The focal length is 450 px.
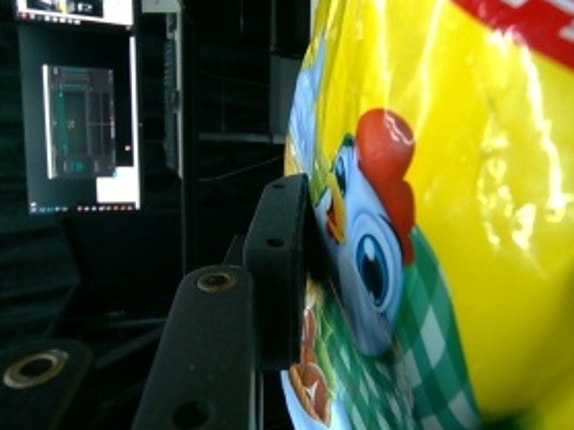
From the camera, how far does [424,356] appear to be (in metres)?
0.060

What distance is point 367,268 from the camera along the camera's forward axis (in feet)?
0.241

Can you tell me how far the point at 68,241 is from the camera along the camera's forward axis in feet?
6.463

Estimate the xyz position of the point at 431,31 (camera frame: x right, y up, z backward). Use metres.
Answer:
(0.018, 0.023, -0.054)

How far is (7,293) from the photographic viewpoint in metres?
2.261

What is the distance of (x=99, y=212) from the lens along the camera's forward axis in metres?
1.945

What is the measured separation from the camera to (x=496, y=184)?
0.153 feet

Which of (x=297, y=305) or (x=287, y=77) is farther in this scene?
(x=287, y=77)

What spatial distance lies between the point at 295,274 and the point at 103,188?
1878 millimetres

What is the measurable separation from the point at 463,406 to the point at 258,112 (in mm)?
2052

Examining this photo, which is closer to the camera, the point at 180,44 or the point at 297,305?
the point at 297,305

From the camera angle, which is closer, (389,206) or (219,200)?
(389,206)

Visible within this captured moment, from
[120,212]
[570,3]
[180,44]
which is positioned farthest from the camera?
[120,212]

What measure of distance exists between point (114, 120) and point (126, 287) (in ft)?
2.455

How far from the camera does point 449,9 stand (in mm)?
52

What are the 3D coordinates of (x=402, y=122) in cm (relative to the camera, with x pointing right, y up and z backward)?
(1.6, 1.3, -6.0)

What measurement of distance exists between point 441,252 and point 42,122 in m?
1.942

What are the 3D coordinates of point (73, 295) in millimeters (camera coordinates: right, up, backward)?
(-942, -357, -2103)

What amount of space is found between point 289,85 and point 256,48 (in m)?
0.401

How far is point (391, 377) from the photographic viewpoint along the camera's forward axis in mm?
70

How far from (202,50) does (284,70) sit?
1.444ft

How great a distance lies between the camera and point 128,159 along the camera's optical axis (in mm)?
1806

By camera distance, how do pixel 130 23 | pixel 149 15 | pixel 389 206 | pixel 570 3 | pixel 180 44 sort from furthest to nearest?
pixel 149 15 > pixel 130 23 > pixel 180 44 > pixel 389 206 > pixel 570 3
